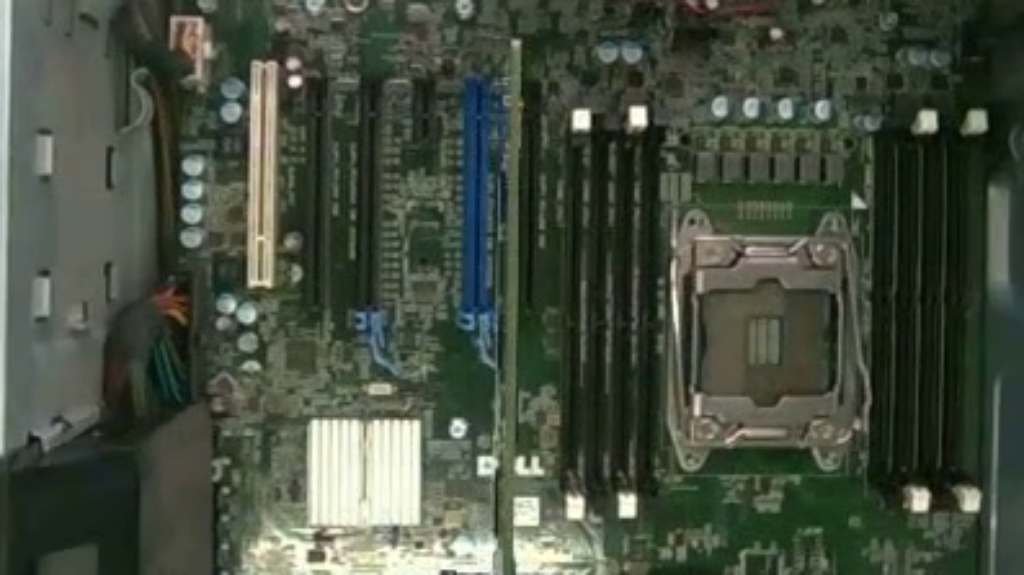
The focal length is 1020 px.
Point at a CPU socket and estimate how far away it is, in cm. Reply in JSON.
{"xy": [762, 308], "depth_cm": 40.2}
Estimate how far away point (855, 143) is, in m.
0.406
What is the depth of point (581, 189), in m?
0.400
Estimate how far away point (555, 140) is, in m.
0.401
